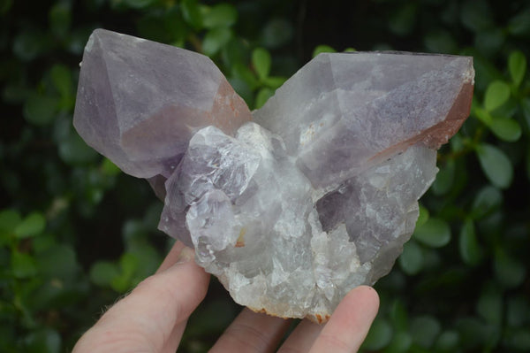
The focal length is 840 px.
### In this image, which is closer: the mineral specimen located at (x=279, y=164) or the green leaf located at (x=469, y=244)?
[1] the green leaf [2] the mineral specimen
[2]

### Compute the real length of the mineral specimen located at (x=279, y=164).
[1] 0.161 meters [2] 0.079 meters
[1]

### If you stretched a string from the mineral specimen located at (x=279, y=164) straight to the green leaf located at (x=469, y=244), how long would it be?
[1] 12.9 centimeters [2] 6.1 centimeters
[1]

